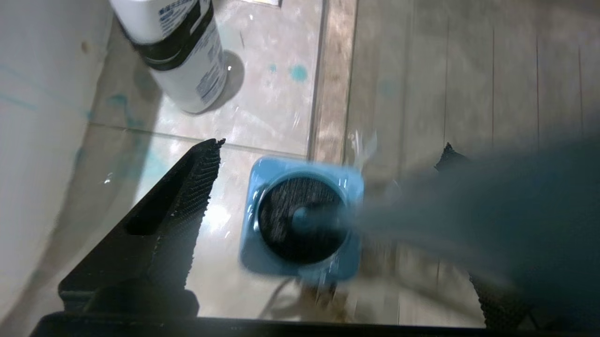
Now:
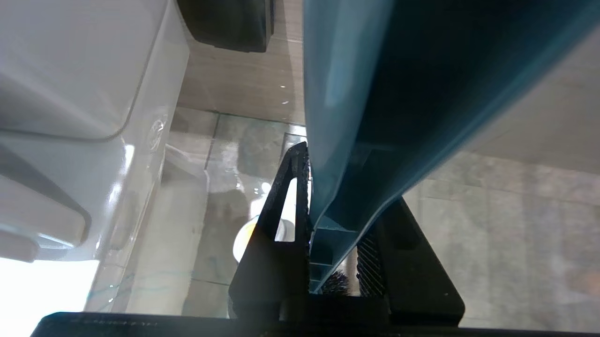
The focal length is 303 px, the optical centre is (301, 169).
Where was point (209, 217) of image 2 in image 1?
[115, 44]
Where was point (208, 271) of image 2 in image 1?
[114, 114]
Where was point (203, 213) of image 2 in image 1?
[105, 38]
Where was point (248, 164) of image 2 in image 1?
out of view
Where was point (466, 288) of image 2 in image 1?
[462, 139]
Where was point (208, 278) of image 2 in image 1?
[114, 123]
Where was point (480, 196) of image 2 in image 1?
[483, 34]
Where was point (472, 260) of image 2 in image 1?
[470, 107]
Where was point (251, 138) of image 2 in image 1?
out of view
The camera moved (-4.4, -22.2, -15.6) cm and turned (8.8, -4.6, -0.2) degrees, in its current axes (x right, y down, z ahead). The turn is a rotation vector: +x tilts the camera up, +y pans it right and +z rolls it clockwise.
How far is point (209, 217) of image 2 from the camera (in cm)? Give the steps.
In image 1: (115, 44)
Lens distortion: small
Without the rotation = (115, 44) rotated by (-8.8, 4.6, 0.2) degrees = (155, 99)
Disparity in y = 99 - 217 = -118 px
Pixels from centre = 99 - 169 = -70 px
Depth = (focal length * move down - pixels from centre * move ahead) / disparity = (303 * (-22.2) - (-70) * (-15.6)) / (-118) = (-6726.6 - 1092) / (-118) = -7818.6 / (-118) = 66.3 cm
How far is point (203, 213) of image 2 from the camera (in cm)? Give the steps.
In image 1: (105, 38)
Lens distortion: small
Without the rotation = (105, 38) rotated by (-8.8, 4.6, 0.2) degrees = (147, 94)
Disparity in y = 94 - 213 = -119 px
Pixels from centre = 94 - 169 = -75 px
Depth = (focal length * move down - pixels from centre * move ahead) / disparity = (303 * (-22.2) - (-75) * (-15.6)) / (-119) = (-6726.6 - 1170) / (-119) = -7896.6 / (-119) = 66.4 cm
